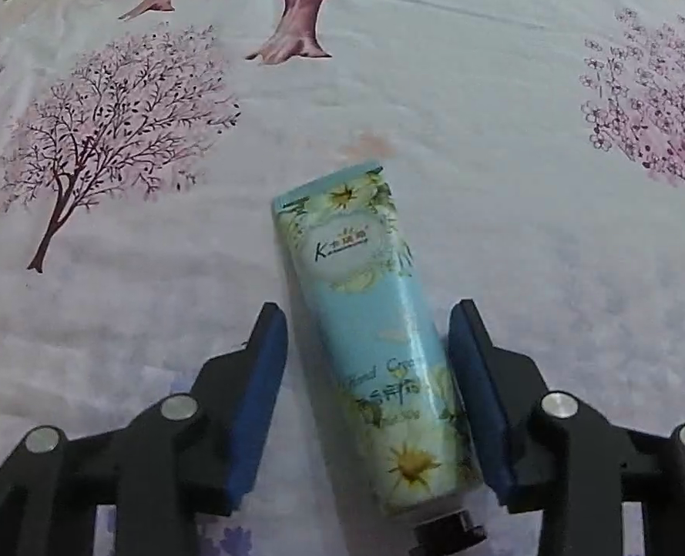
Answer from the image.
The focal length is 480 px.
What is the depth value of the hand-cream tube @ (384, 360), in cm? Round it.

Approximately 11 cm.

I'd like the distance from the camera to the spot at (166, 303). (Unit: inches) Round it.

I'd say 5 in.

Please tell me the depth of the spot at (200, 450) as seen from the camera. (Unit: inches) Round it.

The depth is 3 in.

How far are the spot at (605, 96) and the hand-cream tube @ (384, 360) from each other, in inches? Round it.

Estimated: 6 in.

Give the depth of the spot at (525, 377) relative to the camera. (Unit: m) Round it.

It's about 0.09 m away.

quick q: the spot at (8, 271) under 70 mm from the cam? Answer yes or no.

no

